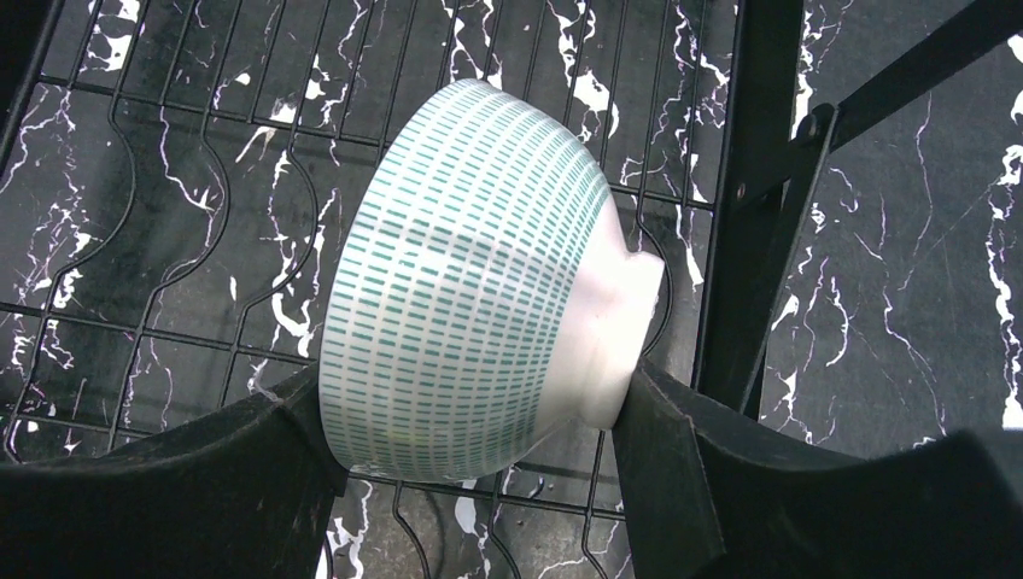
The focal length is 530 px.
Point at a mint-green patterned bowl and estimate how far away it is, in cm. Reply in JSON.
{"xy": [495, 292], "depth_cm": 10.0}
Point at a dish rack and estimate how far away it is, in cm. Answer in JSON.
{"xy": [769, 163], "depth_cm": 18.6}
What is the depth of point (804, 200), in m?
0.156
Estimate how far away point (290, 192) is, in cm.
22.7
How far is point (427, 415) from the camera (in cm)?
10.5
